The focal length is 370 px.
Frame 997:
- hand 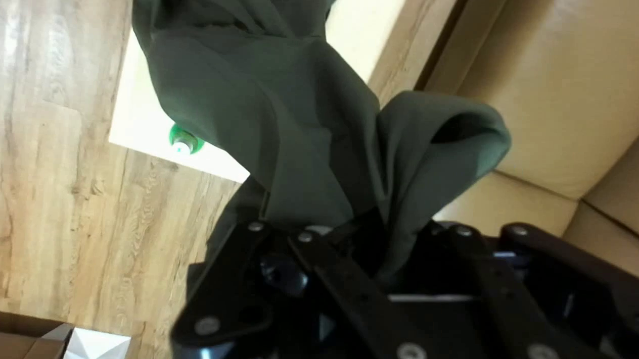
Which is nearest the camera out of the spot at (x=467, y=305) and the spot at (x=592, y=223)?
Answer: Comparing how far the spot at (x=467, y=305) and the spot at (x=592, y=223) are from the camera, the nearer is the spot at (x=467, y=305).
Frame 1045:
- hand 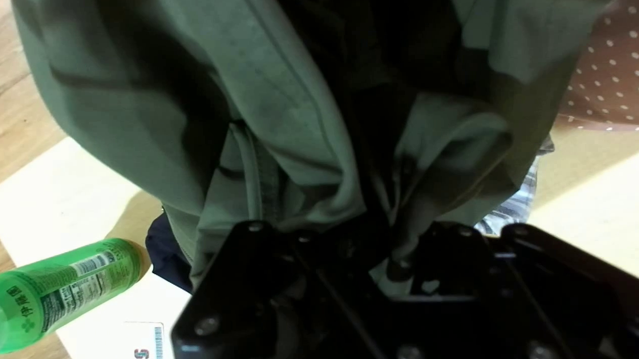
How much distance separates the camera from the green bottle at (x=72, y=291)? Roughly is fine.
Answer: Relative to the camera, the green bottle at (x=72, y=291) sits at a depth of 346 mm.
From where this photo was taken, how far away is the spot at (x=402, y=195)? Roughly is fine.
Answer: In this image, the depth of the spot at (x=402, y=195) is roughly 144 mm.
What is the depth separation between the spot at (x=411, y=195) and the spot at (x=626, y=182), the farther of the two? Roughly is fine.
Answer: Depth-wise, the spot at (x=626, y=182) exceeds the spot at (x=411, y=195) by 247 mm.
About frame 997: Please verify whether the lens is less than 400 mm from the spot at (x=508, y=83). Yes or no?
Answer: no
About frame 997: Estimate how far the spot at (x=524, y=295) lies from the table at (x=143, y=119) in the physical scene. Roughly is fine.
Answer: Going straight from the table at (x=143, y=119) to the spot at (x=524, y=295) covers 876 mm.
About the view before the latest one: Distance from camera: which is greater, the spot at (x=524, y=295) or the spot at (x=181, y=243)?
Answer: Of the two, the spot at (x=524, y=295) and the spot at (x=181, y=243), the farther is the spot at (x=181, y=243).
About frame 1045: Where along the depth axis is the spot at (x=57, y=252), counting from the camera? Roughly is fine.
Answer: The picture puts the spot at (x=57, y=252) at a depth of 471 mm.
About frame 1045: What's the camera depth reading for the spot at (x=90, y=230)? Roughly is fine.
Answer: The z-distance from the camera to the spot at (x=90, y=230) is 464 mm.
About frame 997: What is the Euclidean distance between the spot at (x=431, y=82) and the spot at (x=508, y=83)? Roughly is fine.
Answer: Going straight from the spot at (x=431, y=82) to the spot at (x=508, y=83) covers 309 mm.
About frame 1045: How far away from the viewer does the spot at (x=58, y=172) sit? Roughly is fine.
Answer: The camera sees the spot at (x=58, y=172) at a depth of 466 mm.
